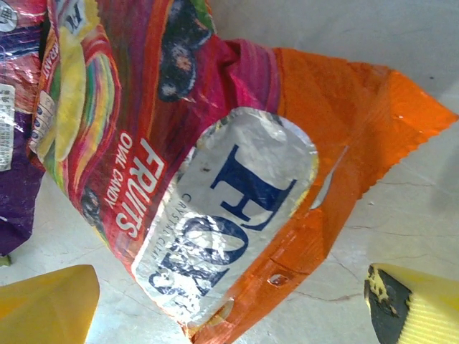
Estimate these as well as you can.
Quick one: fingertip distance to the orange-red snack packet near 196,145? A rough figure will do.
Around 5 centimeters.
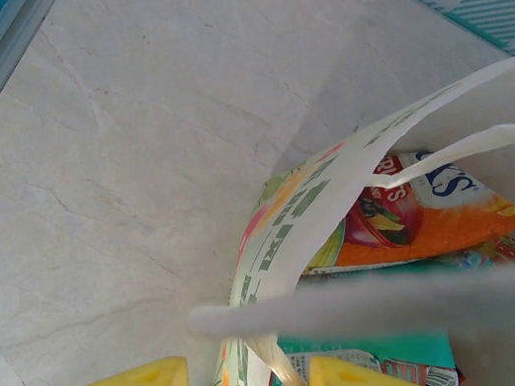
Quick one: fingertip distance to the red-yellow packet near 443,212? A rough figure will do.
Around 16 centimeters.
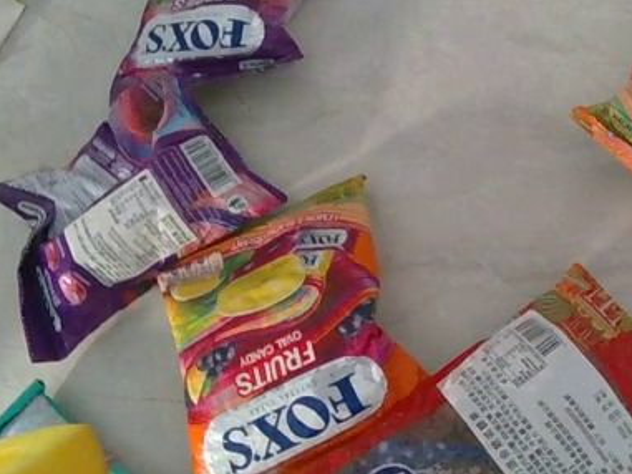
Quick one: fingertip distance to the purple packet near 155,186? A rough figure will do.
Around 30 centimeters.
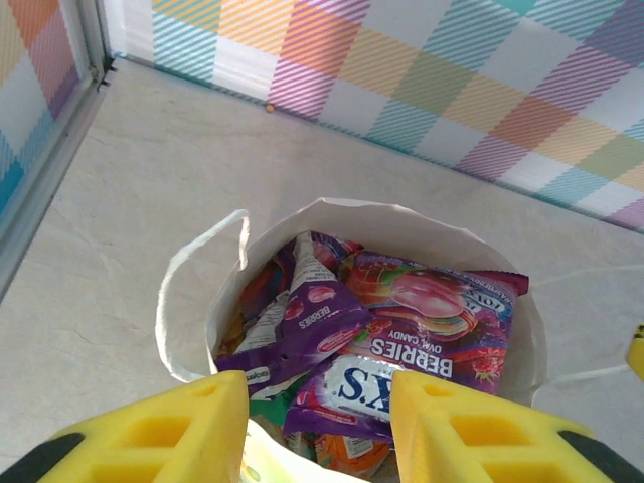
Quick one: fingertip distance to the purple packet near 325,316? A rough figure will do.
Around 16 centimeters.
